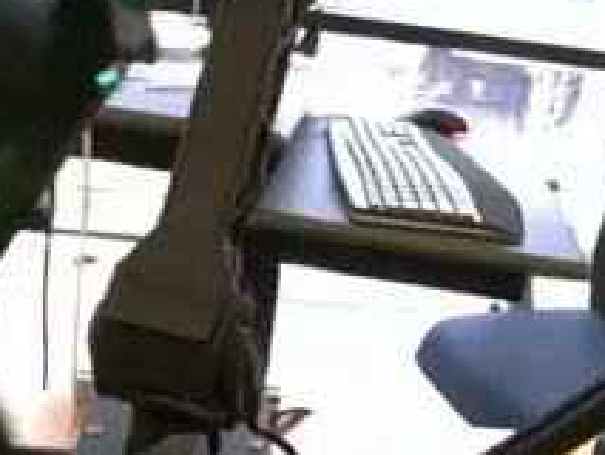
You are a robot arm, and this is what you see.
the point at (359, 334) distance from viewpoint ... 187.7 cm
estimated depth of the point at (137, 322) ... 47.7 cm
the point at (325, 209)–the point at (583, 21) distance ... 257.5 cm
